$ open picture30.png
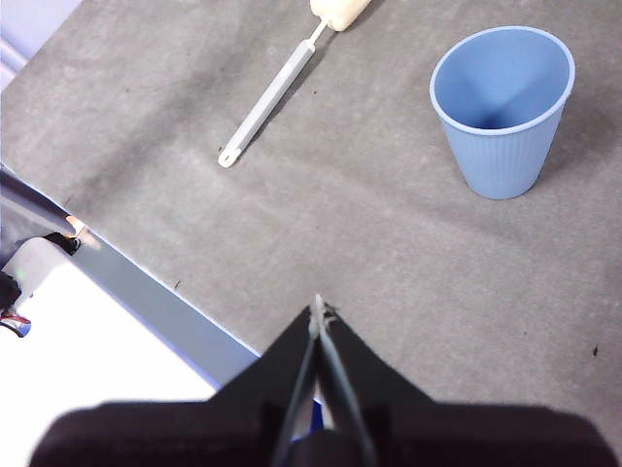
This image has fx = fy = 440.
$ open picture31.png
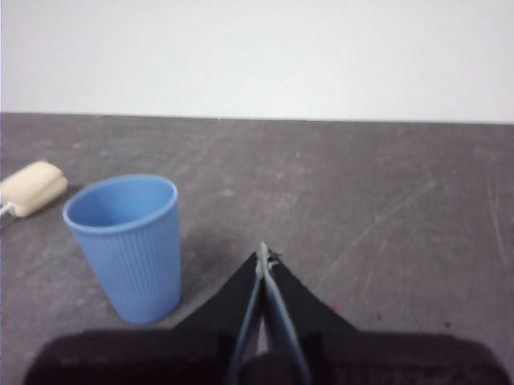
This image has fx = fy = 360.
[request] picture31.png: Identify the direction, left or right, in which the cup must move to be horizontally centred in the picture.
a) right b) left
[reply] a) right
